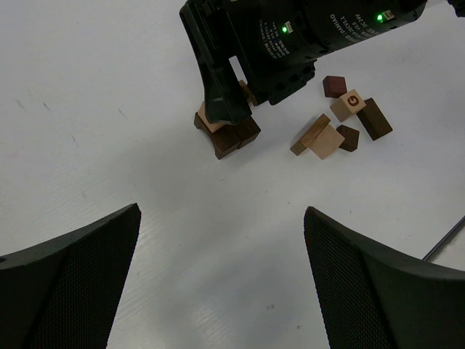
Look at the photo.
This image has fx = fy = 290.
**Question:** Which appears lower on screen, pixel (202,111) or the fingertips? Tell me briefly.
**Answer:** The fingertips are lower in the photo.

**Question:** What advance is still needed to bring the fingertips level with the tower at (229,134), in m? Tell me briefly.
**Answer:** 0.179 metres from the fingertips.

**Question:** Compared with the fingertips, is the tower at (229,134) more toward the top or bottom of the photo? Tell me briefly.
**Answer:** The tower at (229,134) is closer to the top edge than the fingertips.

